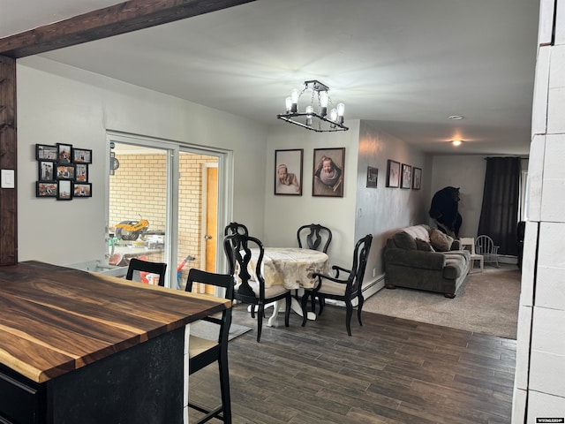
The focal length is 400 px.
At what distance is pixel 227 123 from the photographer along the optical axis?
468 centimetres

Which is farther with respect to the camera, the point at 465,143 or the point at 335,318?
the point at 465,143

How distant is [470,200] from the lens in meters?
8.91

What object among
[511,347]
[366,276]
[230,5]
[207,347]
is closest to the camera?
[230,5]

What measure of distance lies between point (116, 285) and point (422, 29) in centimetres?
215

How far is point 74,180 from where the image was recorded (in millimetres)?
3119

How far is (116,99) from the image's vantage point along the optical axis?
3.41 m

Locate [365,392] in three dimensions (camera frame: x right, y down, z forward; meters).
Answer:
(0.59, 1.28, 2.81)

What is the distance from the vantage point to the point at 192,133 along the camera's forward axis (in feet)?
13.8

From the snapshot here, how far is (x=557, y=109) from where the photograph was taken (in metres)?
0.98

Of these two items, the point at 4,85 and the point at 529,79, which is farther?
the point at 529,79

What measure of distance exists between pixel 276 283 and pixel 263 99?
6.00ft

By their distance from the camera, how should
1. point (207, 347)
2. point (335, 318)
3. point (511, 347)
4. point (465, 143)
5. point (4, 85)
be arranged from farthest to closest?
point (465, 143) > point (335, 318) > point (511, 347) > point (4, 85) > point (207, 347)

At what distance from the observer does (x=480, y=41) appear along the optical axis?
2.33 metres

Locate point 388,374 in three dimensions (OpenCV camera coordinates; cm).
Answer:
(83, 127, 310)

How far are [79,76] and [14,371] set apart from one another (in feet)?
8.15

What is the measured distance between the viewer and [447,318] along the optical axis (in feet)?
15.1

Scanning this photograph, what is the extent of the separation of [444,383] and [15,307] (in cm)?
283

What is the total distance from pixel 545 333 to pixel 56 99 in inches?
129

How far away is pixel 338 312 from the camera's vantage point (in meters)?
4.68

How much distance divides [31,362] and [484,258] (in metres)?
8.63

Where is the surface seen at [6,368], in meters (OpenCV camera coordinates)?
(-0.96, 0.54, 1.38)
